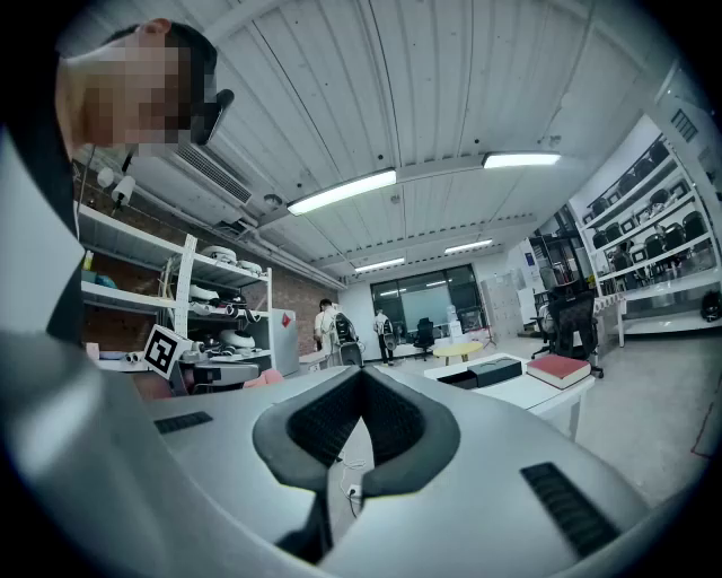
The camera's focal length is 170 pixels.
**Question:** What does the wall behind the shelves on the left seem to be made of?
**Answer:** Brick

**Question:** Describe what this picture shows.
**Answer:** A wide fisheye view of a bright indoor workspace with shelves of equipment, tables, chairs and several people, seen past a grey gripper with black jaws.

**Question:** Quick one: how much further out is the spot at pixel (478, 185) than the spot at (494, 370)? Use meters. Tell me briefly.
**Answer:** Estimated 1.57 m.

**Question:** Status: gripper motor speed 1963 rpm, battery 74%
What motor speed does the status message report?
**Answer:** The reported gripper motor speed is 1963 rpm.

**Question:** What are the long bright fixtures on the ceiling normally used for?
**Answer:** They are used to light up the room.

